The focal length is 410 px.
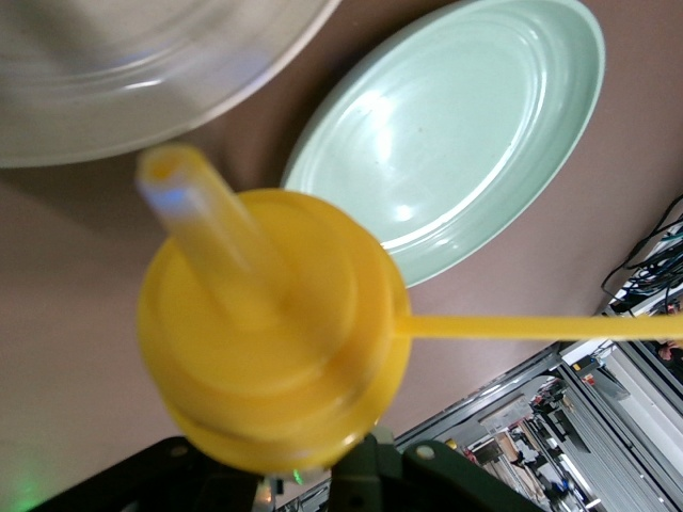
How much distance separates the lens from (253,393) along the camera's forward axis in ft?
0.239

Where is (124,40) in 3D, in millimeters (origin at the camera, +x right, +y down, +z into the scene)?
(-68, -67, 126)

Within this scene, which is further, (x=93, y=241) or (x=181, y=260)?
(x=93, y=241)

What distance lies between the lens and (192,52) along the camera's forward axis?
0.132m

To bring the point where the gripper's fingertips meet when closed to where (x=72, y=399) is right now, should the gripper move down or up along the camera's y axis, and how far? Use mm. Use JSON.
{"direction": "down", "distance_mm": 35}

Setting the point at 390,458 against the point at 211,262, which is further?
the point at 390,458

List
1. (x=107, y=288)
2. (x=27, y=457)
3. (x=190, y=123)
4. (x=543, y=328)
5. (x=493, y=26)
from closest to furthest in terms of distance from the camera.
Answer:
(x=543, y=328) < (x=190, y=123) < (x=493, y=26) < (x=107, y=288) < (x=27, y=457)

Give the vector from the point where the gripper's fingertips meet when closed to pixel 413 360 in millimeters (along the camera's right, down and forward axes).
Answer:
(108, 84, 415)

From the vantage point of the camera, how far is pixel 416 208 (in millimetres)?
278

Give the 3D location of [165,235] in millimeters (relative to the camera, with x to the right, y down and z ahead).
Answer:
(-88, -11, 203)

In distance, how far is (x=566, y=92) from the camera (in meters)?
0.235

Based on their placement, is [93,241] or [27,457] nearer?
[93,241]

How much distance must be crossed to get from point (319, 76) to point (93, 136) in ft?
0.295

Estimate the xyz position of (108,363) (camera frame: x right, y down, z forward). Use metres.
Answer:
(-0.150, 0.067, 0.261)

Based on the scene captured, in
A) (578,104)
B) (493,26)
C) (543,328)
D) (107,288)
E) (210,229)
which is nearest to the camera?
(210,229)

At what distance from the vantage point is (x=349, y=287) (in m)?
0.081

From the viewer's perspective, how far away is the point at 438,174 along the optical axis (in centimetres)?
26.0

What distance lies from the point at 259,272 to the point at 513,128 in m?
0.235

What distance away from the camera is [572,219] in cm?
44.8

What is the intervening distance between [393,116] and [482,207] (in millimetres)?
129

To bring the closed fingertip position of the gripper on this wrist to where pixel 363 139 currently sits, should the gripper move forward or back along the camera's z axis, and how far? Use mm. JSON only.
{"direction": "forward", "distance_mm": 42}

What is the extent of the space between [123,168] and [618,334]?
0.584ft

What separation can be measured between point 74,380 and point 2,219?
0.140 meters

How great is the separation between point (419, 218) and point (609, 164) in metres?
0.228

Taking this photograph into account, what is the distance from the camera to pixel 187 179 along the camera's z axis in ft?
0.221

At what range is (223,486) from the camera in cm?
9.1

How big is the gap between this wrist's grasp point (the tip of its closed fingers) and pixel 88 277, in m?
0.131
